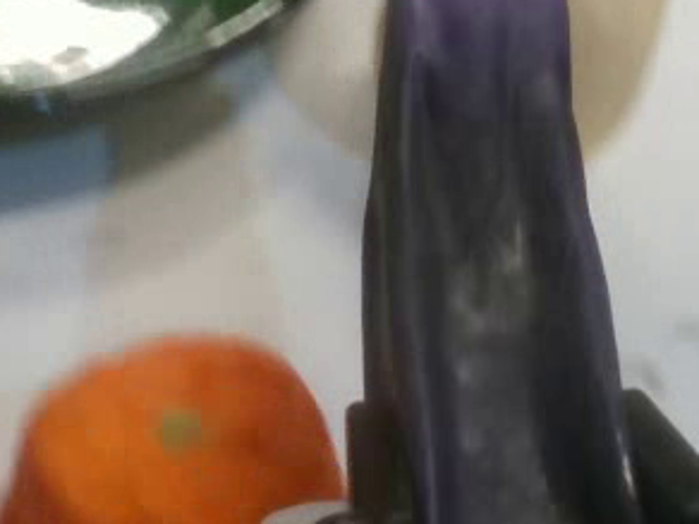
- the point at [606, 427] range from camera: 172 mm
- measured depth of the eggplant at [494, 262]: 178 mm
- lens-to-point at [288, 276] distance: 341 mm
